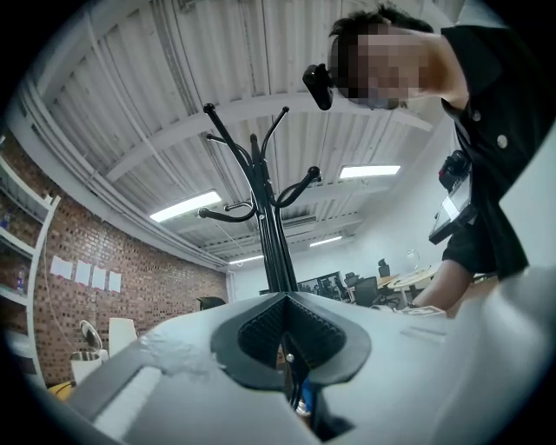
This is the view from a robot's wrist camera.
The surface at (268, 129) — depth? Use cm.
146.5 centimeters from the camera.
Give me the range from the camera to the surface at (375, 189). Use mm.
The camera is 2749 millimeters from the surface at (375, 189).
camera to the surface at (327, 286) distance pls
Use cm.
Approximately 476.4 centimeters.
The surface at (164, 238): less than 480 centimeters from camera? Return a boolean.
true
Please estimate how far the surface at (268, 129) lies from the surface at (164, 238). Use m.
2.854 meters or so.
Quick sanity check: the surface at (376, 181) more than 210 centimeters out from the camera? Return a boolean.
true
